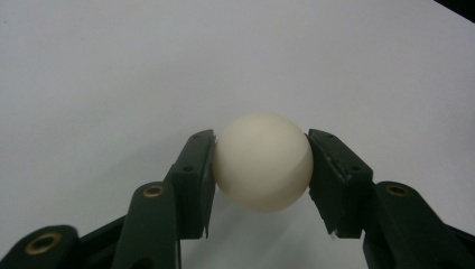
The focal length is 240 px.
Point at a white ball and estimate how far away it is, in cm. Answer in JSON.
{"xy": [262, 159], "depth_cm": 7.3}
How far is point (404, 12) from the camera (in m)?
0.278
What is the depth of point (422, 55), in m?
0.238
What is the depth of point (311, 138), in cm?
8.3
